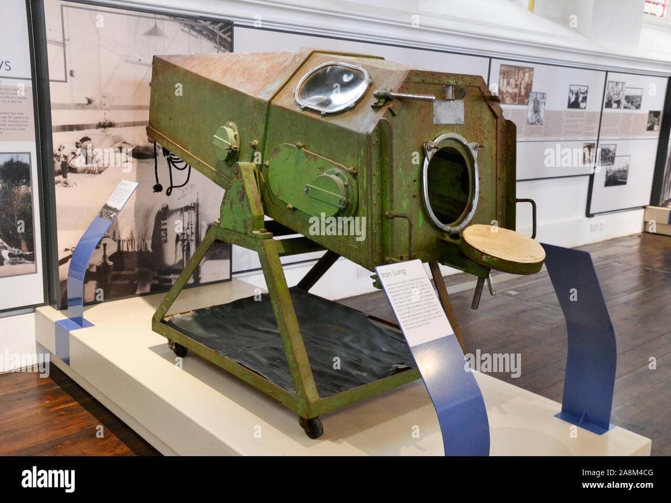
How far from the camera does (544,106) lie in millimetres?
7181

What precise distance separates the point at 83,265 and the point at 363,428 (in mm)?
1960

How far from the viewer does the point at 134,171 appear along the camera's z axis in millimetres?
4137

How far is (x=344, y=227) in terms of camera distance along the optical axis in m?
2.60

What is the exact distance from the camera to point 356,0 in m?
5.24

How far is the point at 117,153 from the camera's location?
402 centimetres

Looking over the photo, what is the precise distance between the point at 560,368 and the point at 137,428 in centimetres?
268

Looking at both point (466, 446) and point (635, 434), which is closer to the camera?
point (466, 446)

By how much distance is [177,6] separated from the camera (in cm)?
406

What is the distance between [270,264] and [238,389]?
70 centimetres

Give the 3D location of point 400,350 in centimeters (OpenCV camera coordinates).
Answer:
(33, 51, 327)

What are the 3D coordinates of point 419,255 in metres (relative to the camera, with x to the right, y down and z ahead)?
(0.35, 0.02, 2.60)

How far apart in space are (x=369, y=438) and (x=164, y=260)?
229cm

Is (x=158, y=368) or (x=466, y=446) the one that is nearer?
(x=466, y=446)

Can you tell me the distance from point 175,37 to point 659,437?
370 cm

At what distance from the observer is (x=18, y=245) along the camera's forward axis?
375 cm

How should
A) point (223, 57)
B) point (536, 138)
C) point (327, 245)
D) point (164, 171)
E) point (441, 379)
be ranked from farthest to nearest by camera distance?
point (536, 138) > point (164, 171) > point (223, 57) > point (327, 245) > point (441, 379)

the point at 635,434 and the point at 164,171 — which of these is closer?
the point at 635,434

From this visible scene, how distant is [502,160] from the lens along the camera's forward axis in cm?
287

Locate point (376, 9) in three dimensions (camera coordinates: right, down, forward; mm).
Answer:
(339, -2021, 5288)

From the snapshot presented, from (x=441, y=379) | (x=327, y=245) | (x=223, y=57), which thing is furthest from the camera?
(x=223, y=57)

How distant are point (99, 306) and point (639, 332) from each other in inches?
158

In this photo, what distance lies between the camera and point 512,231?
2740 mm
